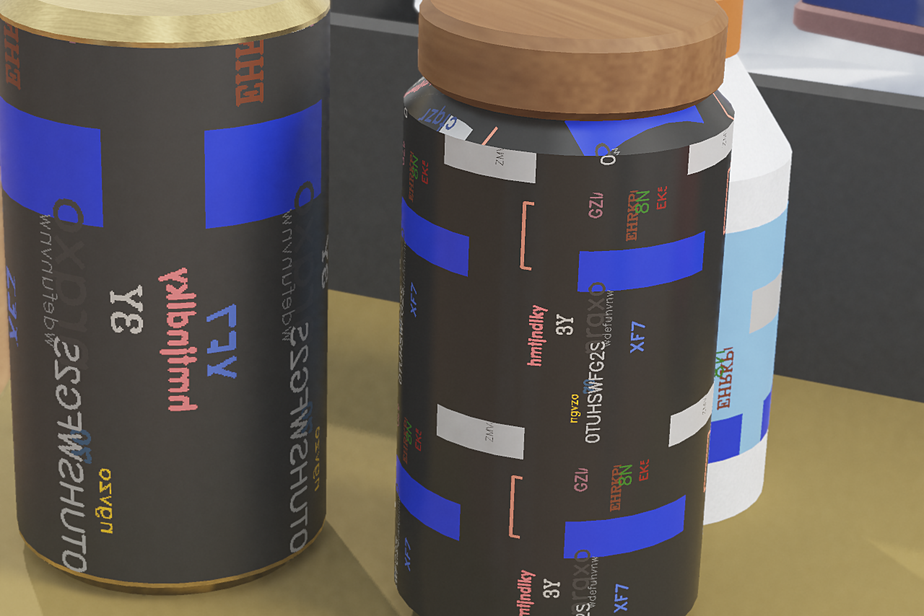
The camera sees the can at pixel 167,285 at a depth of 44.5 centimetres.
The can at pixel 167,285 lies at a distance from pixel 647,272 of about 9.4 centimetres.
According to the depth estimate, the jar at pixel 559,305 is 41.8 centimetres from the camera.
